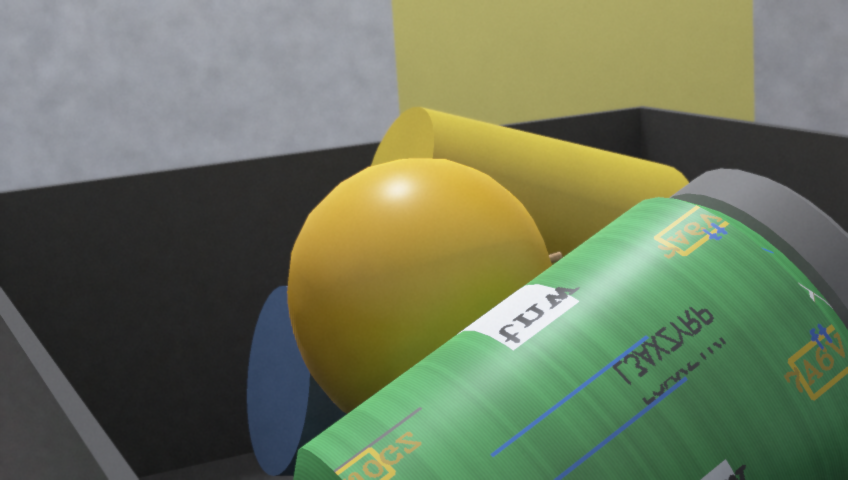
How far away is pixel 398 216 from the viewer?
355mm

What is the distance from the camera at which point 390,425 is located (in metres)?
0.281

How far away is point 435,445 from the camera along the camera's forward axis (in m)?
0.273

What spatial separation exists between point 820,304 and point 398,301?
0.109 meters

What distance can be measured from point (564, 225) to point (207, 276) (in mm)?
152

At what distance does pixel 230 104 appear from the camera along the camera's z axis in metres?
2.946

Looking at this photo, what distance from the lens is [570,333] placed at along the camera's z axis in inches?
11.22

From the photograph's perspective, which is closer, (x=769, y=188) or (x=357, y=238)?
(x=769, y=188)

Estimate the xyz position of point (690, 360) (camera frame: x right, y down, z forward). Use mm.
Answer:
(55, 25, 278)

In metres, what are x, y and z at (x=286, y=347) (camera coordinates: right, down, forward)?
(-0.044, 0.034, 0.429)

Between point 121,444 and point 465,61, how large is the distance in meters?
1.013

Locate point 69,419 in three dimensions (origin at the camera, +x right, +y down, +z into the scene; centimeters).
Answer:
(-6.2, 3.1, 23.7)

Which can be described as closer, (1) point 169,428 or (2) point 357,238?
(2) point 357,238

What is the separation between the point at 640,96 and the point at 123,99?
1.740 meters

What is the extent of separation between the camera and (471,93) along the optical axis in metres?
1.487

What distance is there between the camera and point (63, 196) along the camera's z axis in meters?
0.492

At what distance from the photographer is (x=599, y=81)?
1.471 metres

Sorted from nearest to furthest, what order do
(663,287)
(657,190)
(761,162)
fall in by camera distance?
(663,287)
(657,190)
(761,162)

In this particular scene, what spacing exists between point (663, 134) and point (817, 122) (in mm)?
2422

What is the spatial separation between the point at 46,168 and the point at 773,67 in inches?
62.74

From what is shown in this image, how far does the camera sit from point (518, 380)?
0.279 m

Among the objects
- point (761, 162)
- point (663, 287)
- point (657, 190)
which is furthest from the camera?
point (761, 162)
